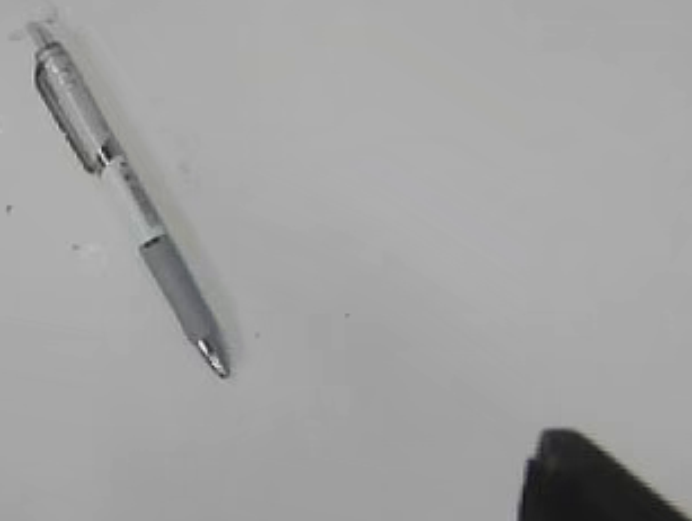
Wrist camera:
The distance between the lens and point (627,339) is 400 mm.
The depth of point (501,517) is 395 mm.
The estimated depth of point (93,319) from the camera is 400 mm.
Seen from the camera, point (237,86) lies at a depth of 408 mm.
